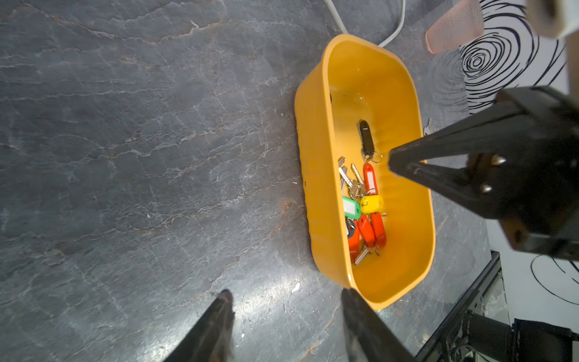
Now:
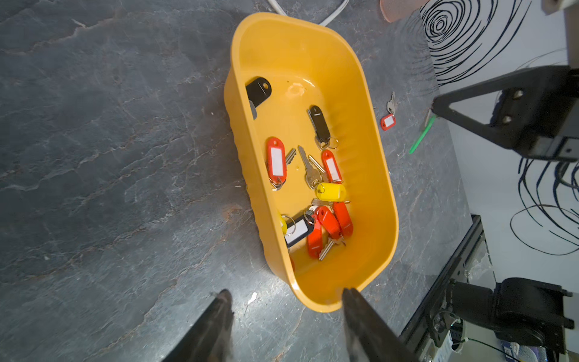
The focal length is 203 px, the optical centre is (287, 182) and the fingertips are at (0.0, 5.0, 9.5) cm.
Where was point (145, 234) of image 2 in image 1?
[220, 211]
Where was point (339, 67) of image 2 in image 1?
[393, 88]
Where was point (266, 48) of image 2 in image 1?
[336, 64]
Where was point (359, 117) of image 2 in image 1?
[407, 136]
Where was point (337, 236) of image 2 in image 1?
[372, 245]
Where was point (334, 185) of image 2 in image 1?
[373, 196]
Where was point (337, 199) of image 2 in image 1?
[376, 210]
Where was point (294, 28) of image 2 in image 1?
[367, 50]
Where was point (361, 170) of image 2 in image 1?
[401, 186]
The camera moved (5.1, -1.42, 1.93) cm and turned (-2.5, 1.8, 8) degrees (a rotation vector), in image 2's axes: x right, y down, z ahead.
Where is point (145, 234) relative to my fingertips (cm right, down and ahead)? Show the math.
Same point in image 1: (220, 211)
Lens distortion: small
With the camera's turn undone = (220, 211) rotated by (2.5, -1.8, -8) degrees = (217, 212)
Parallax in x = 217 - 145 = 72 px
Pixels from centre = 217 - 287 = -70 px
Depth = (focal length * move right - pixels from centre * move ahead) / parallax = (203 * 5.1 - (-70) * 1.93) / 72 = (1035.3 - (-135.1)) / 72 = 1170.4 / 72 = 16.3 cm
Right of the camera ~ -11.4 cm
Down from the camera ~ 3.9 cm
From the fingertips = (right, down, depth) - fingertips = (-11.4, 3.9, 16.3) - (0.0, 5.0, 9.5) = (-11.4, -1.1, 6.8) cm
If I closed now, would that point be between the fingertips? no
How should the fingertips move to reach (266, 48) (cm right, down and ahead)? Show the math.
Same point in image 1: (336, 64)
Lens distortion: small
With the camera's turn undone = (336, 64) rotated by (2.5, -1.8, -8) degrees = (313, 47)
Parallax in x = 313 - 266 = 47 px
Pixels from centre = 313 - 287 = 26 px
Depth = (focal length * move right - pixels from centre * move ahead) / parallax = (203 * 5.1 - 26 * 1.93) / 47 = (1035.3 - 50.18) / 47 = 985.12 / 47 = 21.0 cm
Right of the camera ~ -2.2 cm
Down from the camera ~ -13.1 cm
From the fingertips = (right, down, depth) - fingertips = (-2.2, -13.1, 21.0) - (0.0, 5.0, 9.5) = (-2.2, -18.1, 11.5) cm
If I closed now, would that point be between the fingertips? no
